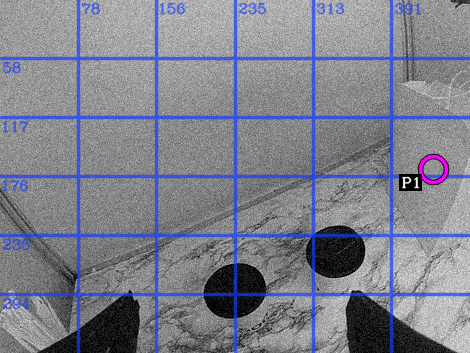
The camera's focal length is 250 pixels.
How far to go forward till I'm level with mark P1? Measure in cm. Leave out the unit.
25
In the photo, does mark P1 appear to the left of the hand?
No
